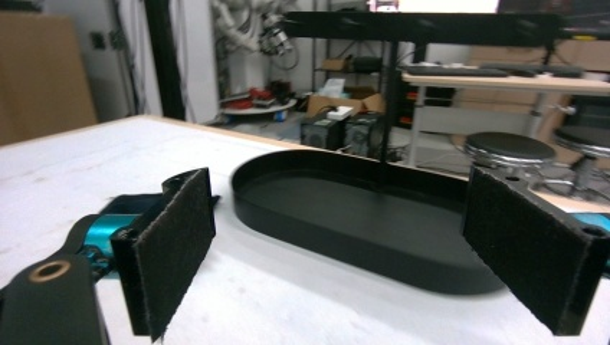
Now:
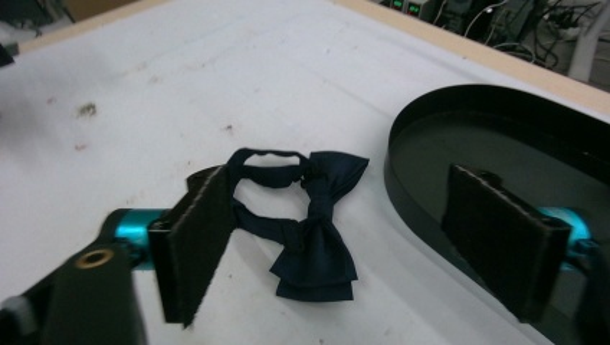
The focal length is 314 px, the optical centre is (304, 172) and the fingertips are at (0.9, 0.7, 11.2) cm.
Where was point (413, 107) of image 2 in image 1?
[249, 166]
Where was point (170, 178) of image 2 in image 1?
[50, 232]
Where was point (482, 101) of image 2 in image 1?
[299, 162]
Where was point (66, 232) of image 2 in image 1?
out of view
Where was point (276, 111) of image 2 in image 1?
[152, 185]
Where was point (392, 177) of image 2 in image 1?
[240, 203]
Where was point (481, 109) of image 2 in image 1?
[299, 168]
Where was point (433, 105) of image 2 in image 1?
[267, 167]
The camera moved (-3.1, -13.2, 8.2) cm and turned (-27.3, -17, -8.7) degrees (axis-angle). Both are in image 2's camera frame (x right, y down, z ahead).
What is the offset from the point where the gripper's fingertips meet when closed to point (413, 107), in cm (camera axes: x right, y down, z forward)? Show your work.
In image 1: (249, 166)
Lens distortion: small
Corrected for the turn = (249, 166) rotated by (27.3, 17, 8.7) degrees = (358, 0)
Disparity in y = 0 - 107 = -107 px
Pixels from centre = 0 - 172 = -172 px
Depth = (focal length * move down - pixels from centre * move ahead) / disparity = (314 * (-13.2) - (-172) * 8.2) / (-107) = (-4144.8 - (-1410.4)) / (-107) = -2734.4 / (-107) = 25.6 cm
Right of the camera = (x - centre x) * depth / focal length = (413 - 304) * 25.6 / 314 = 8.9 cm
Down from the camera = (y - centre y) * depth / focal length = (107 - 172) * 25.6 / 314 = -5.3 cm
Offset = (right, down, depth) - fingertips = (8.9, -5.3, 25.6) - (0.9, 0.7, 11.2) = (8.0, -6.0, 14.4) cm
Between the fingers? no
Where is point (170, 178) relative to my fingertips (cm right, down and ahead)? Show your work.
In image 1: (50, 232)
Lens distortion: small
Corrected for the turn = (50, 232) rotated by (27.3, 17, 8.7) degrees = (176, 53)
Disparity in y = 53 - 178 = -125 px
Pixels from centre = 53 - 172 = -119 px
Depth = (focal length * move down - pixels from centre * move ahead) / disparity = (314 * (-13.2) - (-119) * 8.2) / (-125) = (-4144.8 - (-975.8)) / (-125) = -3169 / (-125) = 25.4 cm
Right of the camera ~ -10.9 cm
Down from the camera ~ 0.6 cm
Offset = (right, down, depth) - fingertips = (-10.9, 0.6, 25.4) - (0.9, 0.7, 11.2) = (-11.8, -0.1, 14.2) cm
Between the fingers? no
